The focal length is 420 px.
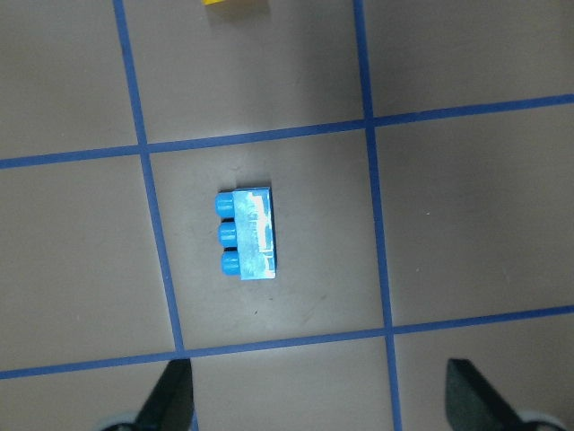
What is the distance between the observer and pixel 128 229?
45.4 centimetres

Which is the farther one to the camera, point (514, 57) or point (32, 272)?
point (32, 272)

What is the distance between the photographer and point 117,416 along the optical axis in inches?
19.33

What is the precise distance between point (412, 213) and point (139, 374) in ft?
1.188

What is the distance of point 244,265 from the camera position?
0.431 metres

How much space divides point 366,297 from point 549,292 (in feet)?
0.691

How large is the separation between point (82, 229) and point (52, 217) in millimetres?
34

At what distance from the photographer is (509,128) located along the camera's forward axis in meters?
0.444

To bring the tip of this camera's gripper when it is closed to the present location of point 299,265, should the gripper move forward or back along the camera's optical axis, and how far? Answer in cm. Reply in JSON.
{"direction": "forward", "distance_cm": 30.4}

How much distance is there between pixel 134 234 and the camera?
45.5cm

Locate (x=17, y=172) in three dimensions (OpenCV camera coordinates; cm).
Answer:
(-29.0, -4.7, 44.2)

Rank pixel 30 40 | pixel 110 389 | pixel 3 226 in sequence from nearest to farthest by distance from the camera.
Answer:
1. pixel 30 40
2. pixel 3 226
3. pixel 110 389

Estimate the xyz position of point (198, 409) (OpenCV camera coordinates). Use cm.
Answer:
(-10.7, 22.7, 49.2)

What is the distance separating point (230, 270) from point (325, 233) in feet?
0.360

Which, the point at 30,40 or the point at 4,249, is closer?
the point at 30,40

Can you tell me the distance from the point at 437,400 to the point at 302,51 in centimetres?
42.7

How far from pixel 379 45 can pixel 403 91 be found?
2.06 inches

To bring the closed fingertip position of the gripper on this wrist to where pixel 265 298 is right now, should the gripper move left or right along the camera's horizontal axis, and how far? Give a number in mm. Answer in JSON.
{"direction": "left", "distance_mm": 39}

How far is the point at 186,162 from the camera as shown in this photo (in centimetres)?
44.4

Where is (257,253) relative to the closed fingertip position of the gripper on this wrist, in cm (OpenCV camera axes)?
(-4.5, -2.0, 26.8)

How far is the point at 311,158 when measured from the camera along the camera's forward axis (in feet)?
1.460

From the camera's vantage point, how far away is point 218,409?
0.492 m

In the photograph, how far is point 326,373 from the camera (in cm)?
48.7

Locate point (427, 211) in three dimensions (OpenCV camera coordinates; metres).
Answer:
(0.152, -0.006, 0.457)

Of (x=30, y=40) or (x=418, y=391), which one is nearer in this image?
(x=30, y=40)

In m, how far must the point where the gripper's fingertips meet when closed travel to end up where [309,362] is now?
0.342

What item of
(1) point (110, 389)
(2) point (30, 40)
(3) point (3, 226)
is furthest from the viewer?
(1) point (110, 389)
